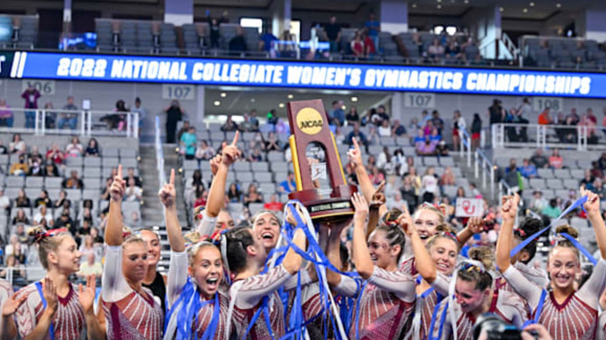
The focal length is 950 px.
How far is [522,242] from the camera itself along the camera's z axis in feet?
20.0

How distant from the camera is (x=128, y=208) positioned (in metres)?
17.1

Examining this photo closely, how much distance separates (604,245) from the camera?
5426mm

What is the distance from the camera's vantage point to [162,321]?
5751mm

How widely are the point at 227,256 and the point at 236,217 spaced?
1114 centimetres

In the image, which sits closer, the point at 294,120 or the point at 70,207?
the point at 294,120

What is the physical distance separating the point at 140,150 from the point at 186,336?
1752 centimetres

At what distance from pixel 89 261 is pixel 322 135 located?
8.73 m

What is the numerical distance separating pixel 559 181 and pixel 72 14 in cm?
1696

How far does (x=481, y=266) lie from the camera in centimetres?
531

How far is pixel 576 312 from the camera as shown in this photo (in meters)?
5.62

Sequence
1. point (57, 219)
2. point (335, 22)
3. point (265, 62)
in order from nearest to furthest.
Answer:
point (57, 219) < point (265, 62) < point (335, 22)

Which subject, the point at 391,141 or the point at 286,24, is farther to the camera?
the point at 286,24

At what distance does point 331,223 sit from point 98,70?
20.0m

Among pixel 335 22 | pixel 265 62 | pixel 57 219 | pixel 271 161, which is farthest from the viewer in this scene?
pixel 335 22

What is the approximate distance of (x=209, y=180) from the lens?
19131 millimetres

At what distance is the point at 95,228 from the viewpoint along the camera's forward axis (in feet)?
51.5

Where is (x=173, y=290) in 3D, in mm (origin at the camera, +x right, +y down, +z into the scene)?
(-762, 712, 5614)

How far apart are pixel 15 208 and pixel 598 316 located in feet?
40.9

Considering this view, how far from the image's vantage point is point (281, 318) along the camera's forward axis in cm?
564

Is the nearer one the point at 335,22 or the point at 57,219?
the point at 57,219

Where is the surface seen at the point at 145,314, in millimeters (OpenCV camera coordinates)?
(-935, 857, 5662)

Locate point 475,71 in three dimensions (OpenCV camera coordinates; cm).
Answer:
(469, -267, 2576)
